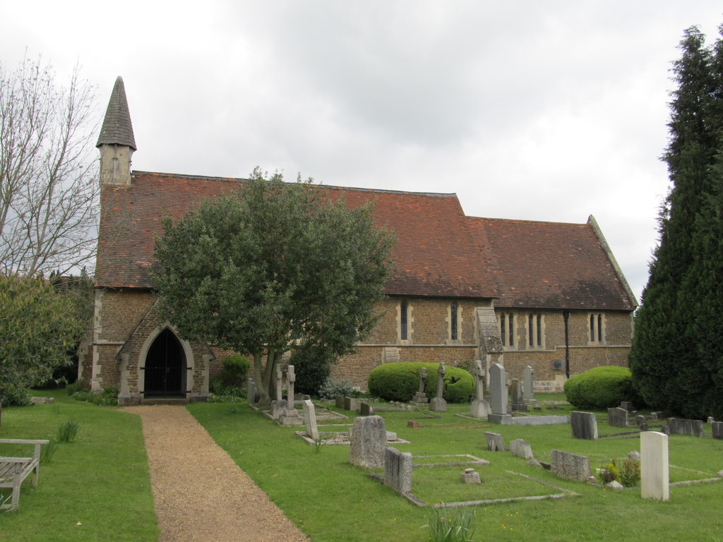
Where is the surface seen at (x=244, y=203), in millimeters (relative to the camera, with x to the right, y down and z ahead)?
(-3413, -1969, 17984)

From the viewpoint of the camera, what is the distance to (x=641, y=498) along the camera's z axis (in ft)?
28.1

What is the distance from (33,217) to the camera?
13.0 meters

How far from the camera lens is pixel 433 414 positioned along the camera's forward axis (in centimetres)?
1950

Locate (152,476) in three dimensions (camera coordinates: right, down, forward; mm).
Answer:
(-3508, 3460, 10352)

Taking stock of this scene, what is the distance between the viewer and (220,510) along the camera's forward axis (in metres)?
8.35

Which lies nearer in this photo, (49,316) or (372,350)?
(49,316)

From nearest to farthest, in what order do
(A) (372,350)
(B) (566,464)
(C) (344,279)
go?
(B) (566,464), (C) (344,279), (A) (372,350)

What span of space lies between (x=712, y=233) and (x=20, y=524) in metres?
18.1

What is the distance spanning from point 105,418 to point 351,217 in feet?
29.0

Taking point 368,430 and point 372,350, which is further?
point 372,350

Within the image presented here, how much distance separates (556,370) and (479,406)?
11.8m

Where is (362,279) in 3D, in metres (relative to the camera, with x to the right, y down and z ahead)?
(0.03, 0.24, 18.25)

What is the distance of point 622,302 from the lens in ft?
99.8

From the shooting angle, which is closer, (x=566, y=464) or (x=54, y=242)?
(x=566, y=464)

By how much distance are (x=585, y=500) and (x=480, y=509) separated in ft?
5.43

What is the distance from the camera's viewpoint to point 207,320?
17.0m

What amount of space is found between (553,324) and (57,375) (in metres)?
23.8

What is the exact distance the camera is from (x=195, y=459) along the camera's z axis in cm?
1181

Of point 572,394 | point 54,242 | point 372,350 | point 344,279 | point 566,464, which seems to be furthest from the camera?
point 372,350

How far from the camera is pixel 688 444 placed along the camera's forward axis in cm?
1352

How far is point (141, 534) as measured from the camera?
282 inches

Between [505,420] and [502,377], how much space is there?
3.91ft
